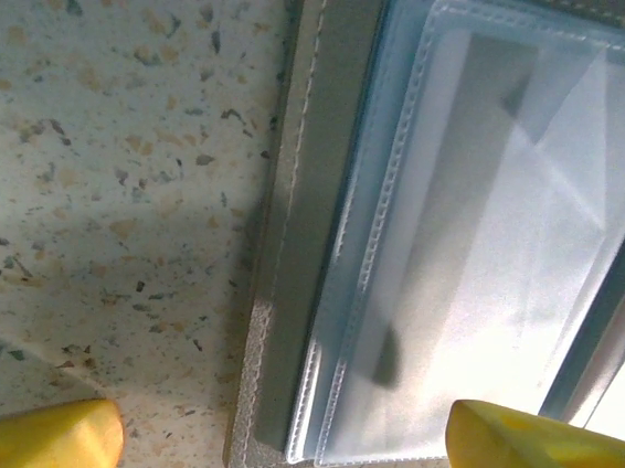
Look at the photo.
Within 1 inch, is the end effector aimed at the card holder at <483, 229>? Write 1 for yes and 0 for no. 0
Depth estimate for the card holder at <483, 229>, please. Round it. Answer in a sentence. The depth of the card holder at <483, 229> is 3 inches.
